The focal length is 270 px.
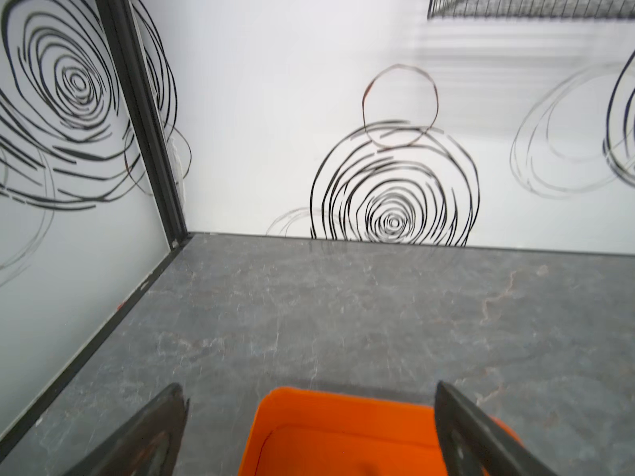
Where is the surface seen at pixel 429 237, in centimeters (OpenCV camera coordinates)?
(22.0, 0.0, 53.4)

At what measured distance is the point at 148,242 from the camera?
473 millimetres

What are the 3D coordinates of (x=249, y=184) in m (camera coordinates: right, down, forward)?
(-0.133, -0.096, 0.513)

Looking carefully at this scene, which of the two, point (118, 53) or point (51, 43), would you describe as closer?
point (51, 43)

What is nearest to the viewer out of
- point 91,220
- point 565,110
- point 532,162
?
point 91,220

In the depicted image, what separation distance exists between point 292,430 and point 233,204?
1.319 ft

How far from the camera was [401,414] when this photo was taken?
0.20m

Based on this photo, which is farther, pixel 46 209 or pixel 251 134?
pixel 251 134

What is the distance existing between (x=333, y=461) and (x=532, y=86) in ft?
1.75

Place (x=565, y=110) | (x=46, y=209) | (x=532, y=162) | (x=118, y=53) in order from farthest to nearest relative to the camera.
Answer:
(x=532, y=162), (x=565, y=110), (x=118, y=53), (x=46, y=209)

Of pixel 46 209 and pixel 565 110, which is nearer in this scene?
pixel 46 209

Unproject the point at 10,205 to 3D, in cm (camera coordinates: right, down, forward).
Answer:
(-31.5, -3.1, 26.7)

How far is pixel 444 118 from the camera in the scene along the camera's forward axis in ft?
1.46

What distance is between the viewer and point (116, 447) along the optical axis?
63 mm

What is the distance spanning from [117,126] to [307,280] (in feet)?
1.19

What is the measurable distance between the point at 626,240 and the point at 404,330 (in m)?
0.51

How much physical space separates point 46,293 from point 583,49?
76.1 cm

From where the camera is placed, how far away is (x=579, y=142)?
1.463 feet

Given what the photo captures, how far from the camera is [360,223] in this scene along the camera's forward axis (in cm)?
53.3

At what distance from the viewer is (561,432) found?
23.9cm

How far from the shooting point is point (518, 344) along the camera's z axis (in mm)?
316

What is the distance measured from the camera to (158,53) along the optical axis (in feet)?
1.42
